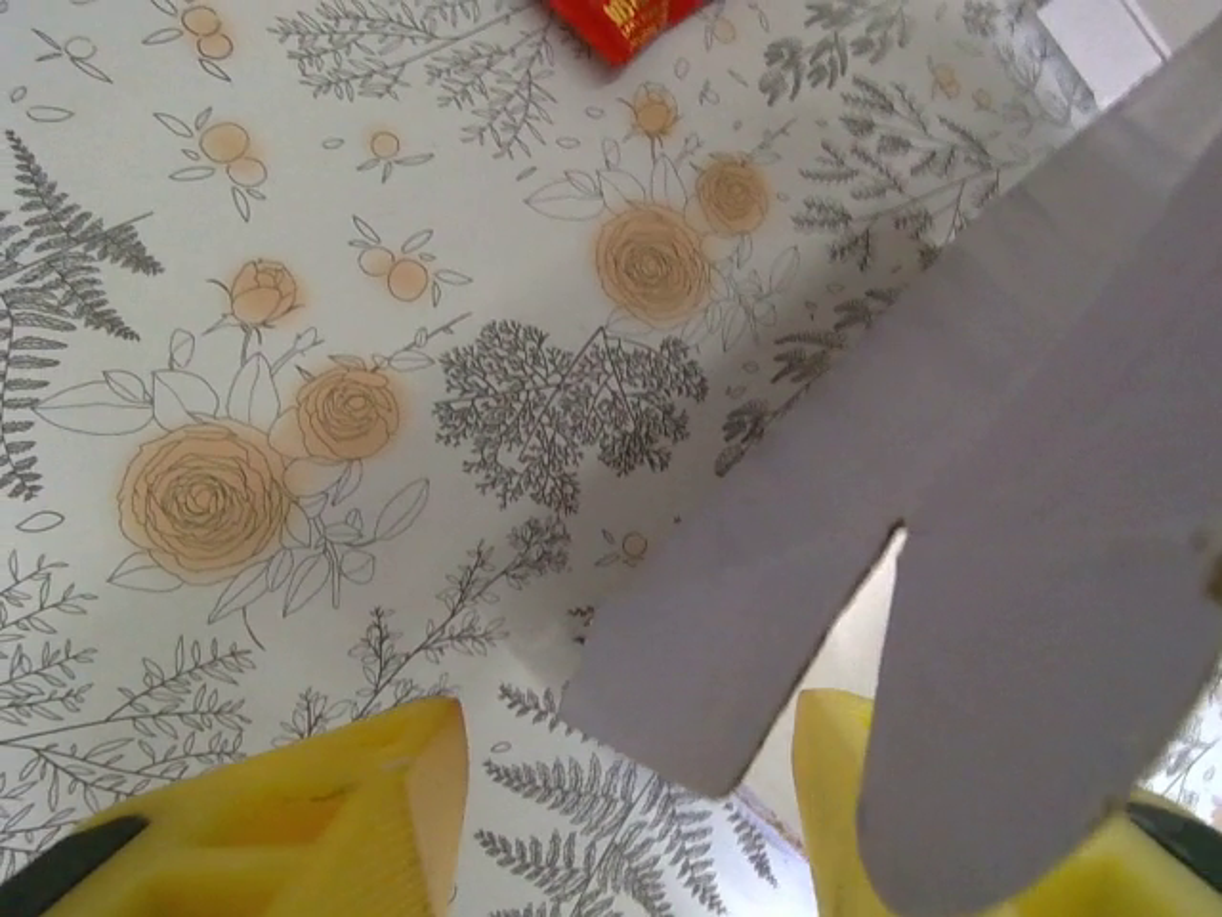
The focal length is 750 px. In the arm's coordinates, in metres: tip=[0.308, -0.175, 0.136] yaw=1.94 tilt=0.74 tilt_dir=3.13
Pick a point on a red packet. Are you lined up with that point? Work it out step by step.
Red packet: pixel (613, 33)
Where the gripper would land, going straight down: (493, 677)
Offset right in the image ≈ 0.031 m
Offset up in the image ≈ 0.199 m
Image right, in the arm's axes = (cos(yaw), sin(yaw)) = (cos(1.94), sin(1.94)) = (-0.361, 0.933)
Image up, in the arm's axes = (-sin(yaw), cos(yaw)) = (-0.933, -0.361)
Move = offset right × image right + offset up × image up = 0.031 × (-0.361, 0.933) + 0.199 × (-0.933, -0.361) = (-0.197, -0.043) m
Goal = tip + move = (0.308, -0.175) + (-0.197, -0.043) = (0.111, -0.218) m
Distance to move = √((-0.197)² + (-0.043)²) = 0.202 m
Lined up (within 0.02 m)? 0.202 ≥ 0.02, so no
